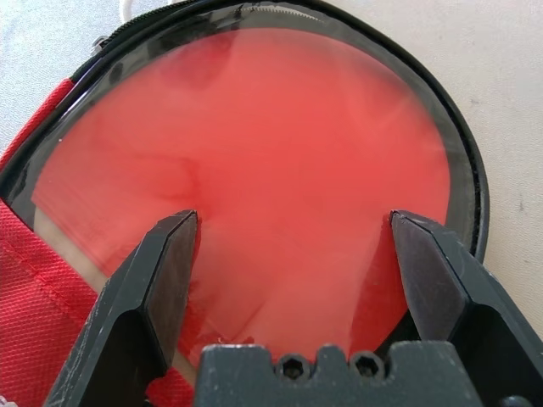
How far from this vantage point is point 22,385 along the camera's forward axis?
0.339ft

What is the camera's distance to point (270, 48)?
157 millimetres

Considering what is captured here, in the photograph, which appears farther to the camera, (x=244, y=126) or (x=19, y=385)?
(x=244, y=126)

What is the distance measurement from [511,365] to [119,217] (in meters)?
0.125

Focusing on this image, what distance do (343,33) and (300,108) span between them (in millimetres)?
47

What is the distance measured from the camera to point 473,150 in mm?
135

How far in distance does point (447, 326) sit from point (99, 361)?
0.255 feet

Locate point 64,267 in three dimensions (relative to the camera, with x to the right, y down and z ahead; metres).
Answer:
(-0.069, 0.022, 0.113)

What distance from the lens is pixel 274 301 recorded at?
11.8cm

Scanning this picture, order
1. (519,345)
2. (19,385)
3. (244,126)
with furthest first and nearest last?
(244,126) → (19,385) → (519,345)

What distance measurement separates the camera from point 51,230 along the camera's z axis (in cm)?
12.5

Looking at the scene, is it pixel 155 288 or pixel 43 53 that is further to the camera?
pixel 43 53

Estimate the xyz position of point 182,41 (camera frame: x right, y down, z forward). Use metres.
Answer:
(-0.039, -0.076, 0.156)

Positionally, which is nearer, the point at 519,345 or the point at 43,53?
the point at 519,345

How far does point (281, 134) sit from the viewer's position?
141 mm

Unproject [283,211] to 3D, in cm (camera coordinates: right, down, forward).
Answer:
(0.7, 0.3, 12.9)

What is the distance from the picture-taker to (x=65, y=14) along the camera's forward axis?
180 mm

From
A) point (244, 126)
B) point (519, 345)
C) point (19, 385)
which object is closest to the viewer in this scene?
point (519, 345)

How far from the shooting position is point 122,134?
13.9cm

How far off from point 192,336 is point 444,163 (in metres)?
0.117

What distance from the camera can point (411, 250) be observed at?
105 millimetres

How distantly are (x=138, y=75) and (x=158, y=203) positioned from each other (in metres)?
0.062

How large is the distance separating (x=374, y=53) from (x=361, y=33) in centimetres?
1.3
